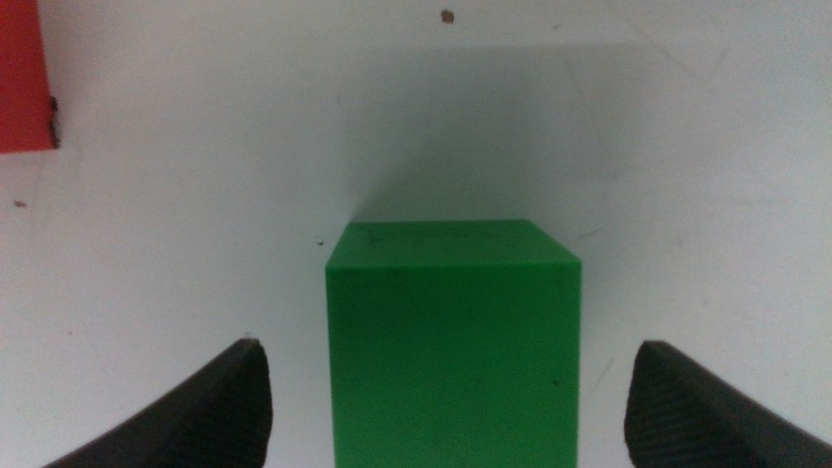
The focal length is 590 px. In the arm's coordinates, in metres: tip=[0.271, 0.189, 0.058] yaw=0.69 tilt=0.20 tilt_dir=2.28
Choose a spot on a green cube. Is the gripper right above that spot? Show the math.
Green cube: at (455, 291)
Going straight down, the gripper lands at: (448, 387)
Gap right in the image ≈ 0.002 m
Gap up in the image ≈ 0.019 m
Image right, in the arm's axes = (cos(yaw), sin(yaw)) = (cos(0.69), sin(0.69)) = (0.771, 0.637)
Image up, in the arm's axes = (-sin(yaw), cos(yaw)) = (-0.637, 0.771)
Move = gap right × image right + gap up × image up = 0.002 × (0.771, 0.637) + 0.019 × (-0.637, 0.771) = (-0.011, 0.016) m
Target = tip + move = (0.271, 0.189) + (-0.011, 0.016) = (0.260, 0.205) m
Distance to move = √((-0.011)² + 0.016²) = 0.019 m
Lined up (within 0.02 m)? 0.019 < 0.02, so yes
